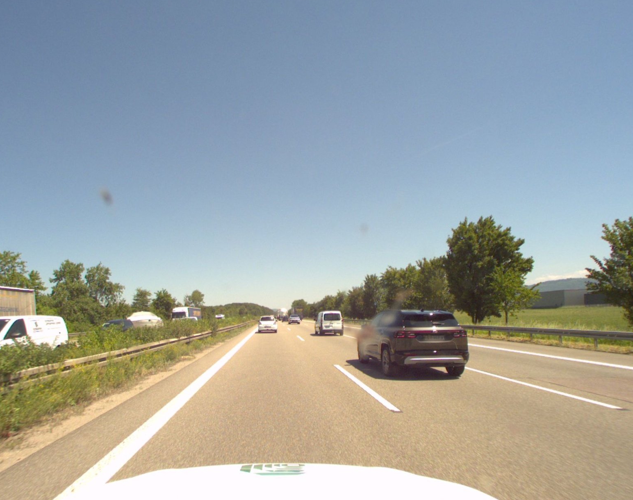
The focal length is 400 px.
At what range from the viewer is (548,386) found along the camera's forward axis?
27.7 ft

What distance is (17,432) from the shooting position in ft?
14.8

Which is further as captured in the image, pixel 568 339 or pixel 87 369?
pixel 568 339

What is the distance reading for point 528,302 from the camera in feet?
115

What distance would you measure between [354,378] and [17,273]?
44217 millimetres

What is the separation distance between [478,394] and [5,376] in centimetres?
794

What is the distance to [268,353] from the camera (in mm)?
15885

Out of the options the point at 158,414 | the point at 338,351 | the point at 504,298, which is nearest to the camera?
the point at 158,414

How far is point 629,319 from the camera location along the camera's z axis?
2237 cm

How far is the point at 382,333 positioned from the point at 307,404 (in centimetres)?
411

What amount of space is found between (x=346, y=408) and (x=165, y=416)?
2.85m

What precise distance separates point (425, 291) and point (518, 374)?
127 ft

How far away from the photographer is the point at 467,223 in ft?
130

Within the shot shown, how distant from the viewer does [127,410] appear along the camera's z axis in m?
5.86

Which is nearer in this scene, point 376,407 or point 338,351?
point 376,407

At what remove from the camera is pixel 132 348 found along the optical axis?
1016cm

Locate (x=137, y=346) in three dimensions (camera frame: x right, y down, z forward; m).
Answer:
(-5.12, 2.69, 10.52)

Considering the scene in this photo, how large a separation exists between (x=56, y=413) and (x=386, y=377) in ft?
22.9

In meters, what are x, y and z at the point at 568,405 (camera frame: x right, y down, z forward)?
(4.06, 2.53, 6.76)

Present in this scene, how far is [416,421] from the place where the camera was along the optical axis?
5470mm

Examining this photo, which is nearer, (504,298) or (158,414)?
(158,414)

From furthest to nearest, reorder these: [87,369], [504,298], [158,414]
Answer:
1. [504,298]
2. [87,369]
3. [158,414]

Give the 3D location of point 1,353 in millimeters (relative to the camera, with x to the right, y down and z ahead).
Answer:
(-4829, 1527, 5365)
